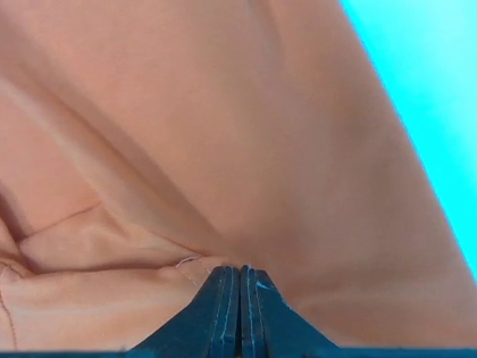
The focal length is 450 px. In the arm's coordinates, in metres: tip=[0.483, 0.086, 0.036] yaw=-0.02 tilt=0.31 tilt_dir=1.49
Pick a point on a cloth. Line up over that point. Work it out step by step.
Cloth: at (116, 119)
Going straight down, the gripper lands at: (232, 229)
Error right in the image ≈ -0.040 m
Error up in the image ≈ 0.041 m
Image right, in the arm's axes = (cos(yaw), sin(yaw)) = (cos(-0.02), sin(-0.02)) = (1.000, -0.020)
Image up, in the arm's axes = (-sin(yaw), cos(yaw)) = (0.020, 1.000)
Move = error right * image right + error up * image up = -0.040 * (1.000, -0.020) + 0.041 * (0.020, 1.000) = (-0.039, 0.042) m
New position = tip + move = (0.483, 0.086) + (-0.039, 0.042) = (0.444, 0.128) m
Length of the move = sqrt((-0.039)^2 + 0.042^2) = 0.057 m
Lined up to begin with (within 0.02 m)? 0.057 >= 0.02, so no
